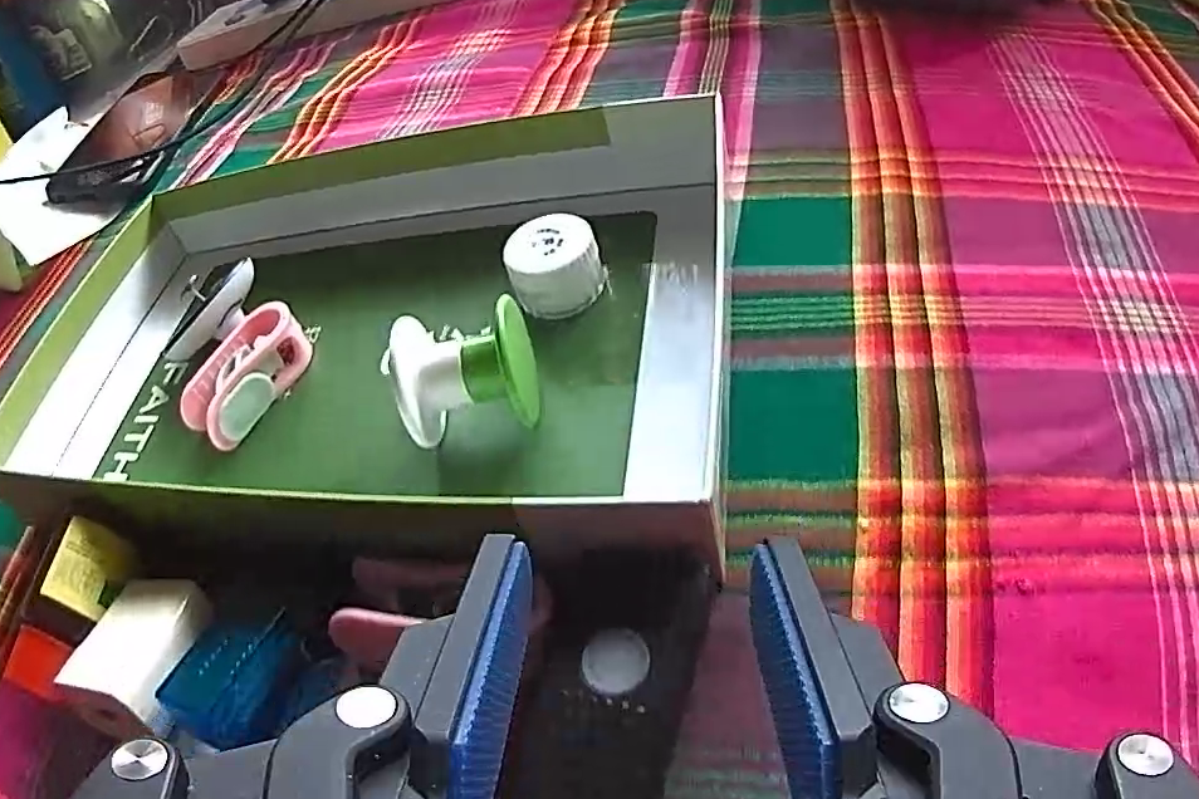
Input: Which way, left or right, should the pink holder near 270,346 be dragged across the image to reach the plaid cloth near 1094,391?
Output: Right.
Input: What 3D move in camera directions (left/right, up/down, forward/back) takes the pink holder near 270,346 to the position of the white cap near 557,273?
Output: Right by 8.8 centimetres; up by 1.9 centimetres; back by 0.5 centimetres.
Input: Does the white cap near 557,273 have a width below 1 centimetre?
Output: No.
